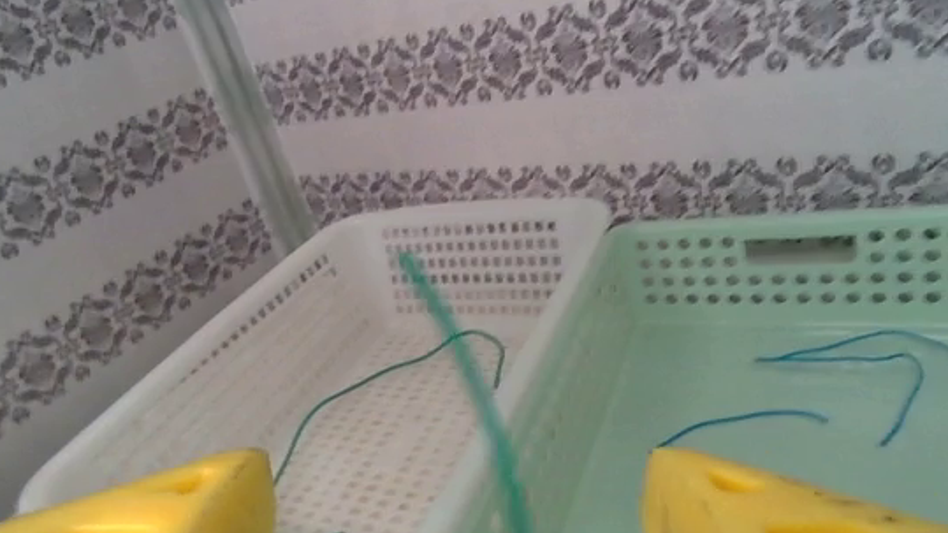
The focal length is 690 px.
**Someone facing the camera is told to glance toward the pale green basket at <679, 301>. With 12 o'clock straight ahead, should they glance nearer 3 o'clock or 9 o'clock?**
9 o'clock

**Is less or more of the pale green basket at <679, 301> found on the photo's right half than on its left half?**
more

